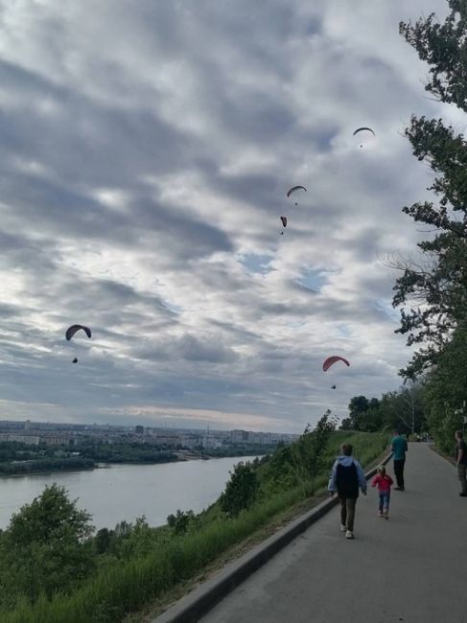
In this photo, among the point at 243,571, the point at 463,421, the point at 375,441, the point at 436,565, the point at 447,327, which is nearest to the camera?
the point at 243,571

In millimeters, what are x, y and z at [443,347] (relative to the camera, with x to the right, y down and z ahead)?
(8039, 1377, 21453)

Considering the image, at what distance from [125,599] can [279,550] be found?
3450mm

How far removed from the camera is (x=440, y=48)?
47.9 ft

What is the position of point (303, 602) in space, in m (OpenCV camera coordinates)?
(0.72, 2.99, 5.75)

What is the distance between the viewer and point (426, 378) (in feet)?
101

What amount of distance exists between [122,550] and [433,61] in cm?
1482

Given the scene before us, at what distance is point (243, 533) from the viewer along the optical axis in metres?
8.93

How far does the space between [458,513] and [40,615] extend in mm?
11017

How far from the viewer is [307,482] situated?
47.3ft

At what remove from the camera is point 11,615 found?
4.38 metres

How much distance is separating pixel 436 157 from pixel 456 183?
1.89 m

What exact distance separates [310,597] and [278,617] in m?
0.81

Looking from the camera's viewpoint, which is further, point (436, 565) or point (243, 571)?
point (436, 565)

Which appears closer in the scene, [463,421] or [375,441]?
[463,421]

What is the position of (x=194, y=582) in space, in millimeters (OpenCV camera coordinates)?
(-427, 2944, 6090)

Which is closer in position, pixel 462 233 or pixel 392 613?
pixel 392 613

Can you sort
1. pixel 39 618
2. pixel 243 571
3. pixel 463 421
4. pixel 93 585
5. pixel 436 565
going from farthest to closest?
pixel 463 421 > pixel 436 565 > pixel 243 571 > pixel 93 585 > pixel 39 618

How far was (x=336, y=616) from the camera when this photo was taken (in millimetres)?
5367

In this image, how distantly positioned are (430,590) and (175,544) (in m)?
3.06

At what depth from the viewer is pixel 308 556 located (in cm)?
782

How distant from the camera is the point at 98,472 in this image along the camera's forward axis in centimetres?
7944

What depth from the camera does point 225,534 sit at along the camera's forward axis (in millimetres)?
8297
